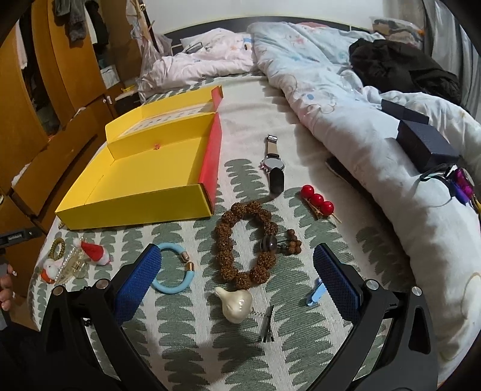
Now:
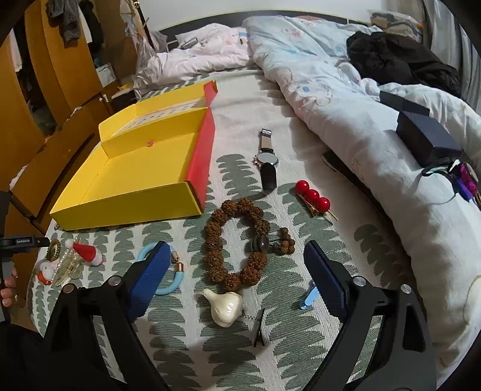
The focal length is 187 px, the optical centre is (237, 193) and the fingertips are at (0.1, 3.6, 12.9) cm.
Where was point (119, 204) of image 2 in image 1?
[128, 204]
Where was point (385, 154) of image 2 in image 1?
[386, 161]
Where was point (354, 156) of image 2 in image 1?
[357, 162]
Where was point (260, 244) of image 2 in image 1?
[269, 245]
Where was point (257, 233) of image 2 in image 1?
[265, 234]
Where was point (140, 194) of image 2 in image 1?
[149, 195]
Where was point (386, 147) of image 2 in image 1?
[386, 154]
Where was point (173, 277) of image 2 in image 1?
[183, 276]
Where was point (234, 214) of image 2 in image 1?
[243, 216]
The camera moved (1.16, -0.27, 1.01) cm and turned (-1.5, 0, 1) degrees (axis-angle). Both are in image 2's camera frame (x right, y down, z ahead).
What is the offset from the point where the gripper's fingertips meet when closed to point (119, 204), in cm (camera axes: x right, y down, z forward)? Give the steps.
Match in image 1: (128, 204)
Lens distortion: too large to triangulate
Depth ≈ 20.6 cm
Right of the camera ≈ -15.2 cm
Down from the camera ≈ 1.4 cm
From the fingertips = (right, down, depth) - fingertips = (-15.2, 1.4, 20.6) - (0.1, 3.6, 12.9) = (-15.3, -2.2, 7.7) cm
Between the fingers? no
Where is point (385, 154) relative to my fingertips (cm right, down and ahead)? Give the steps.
Match in image 1: (386, 161)
Lens distortion: too large to triangulate
Depth ≈ 15.7 cm
Right of the camera ≈ 16.7 cm
Down from the camera ≈ -4.3 cm
From the fingertips = (right, down, depth) - fingertips = (16.7, -4.3, 15.7) - (0.1, 3.6, 12.9) = (16.6, -7.9, 2.8) cm
Between the fingers? no
